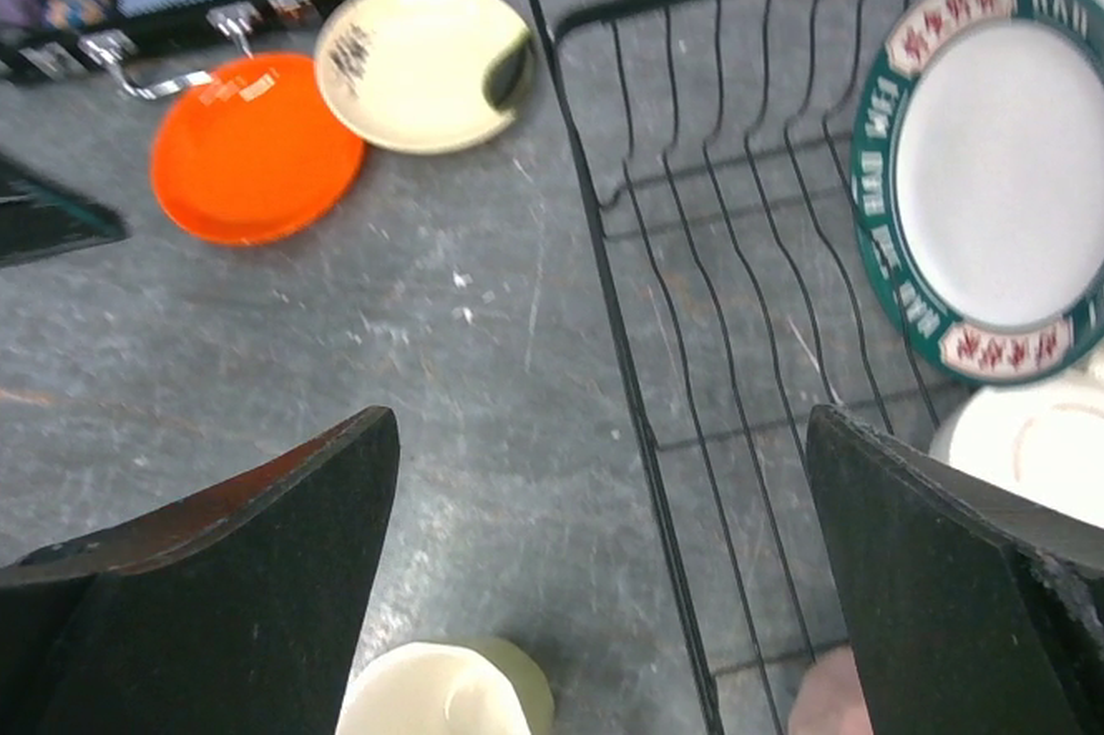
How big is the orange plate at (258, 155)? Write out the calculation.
True size ≈ 13.0 cm
Edge pixels: (163, 209), (326, 107)
Size in pixels = √((326 − 163)² + (209 − 107)²) = 192 px
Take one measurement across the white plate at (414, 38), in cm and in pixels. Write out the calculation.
True size ≈ 11.7 cm
Edge pixels: (316, 49), (487, 74)
Size in pixels = √((487 − 316)² + (74 − 49)²) = 173 px
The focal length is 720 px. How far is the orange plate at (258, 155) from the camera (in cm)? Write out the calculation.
Distance from the camera = focal length × true size / size in pixels = 720 × 13.0 / 192 = 48.8 cm
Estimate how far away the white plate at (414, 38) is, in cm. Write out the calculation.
Distance from the camera = focal length × true size / size in pixels = 720 × 11.7 / 173 = 48.7 cm
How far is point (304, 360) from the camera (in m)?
0.457
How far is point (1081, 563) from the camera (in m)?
0.069
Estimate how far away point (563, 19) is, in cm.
33.2
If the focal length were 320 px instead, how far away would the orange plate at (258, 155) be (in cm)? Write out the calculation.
Distance from the camera = focal length × true size / size in pixels = 320 × 13.0 / 192 = 21.7 cm
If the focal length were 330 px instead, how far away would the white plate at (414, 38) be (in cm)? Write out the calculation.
Distance from the camera = focal length × true size / size in pixels = 330 × 11.7 / 173 = 22.3 cm
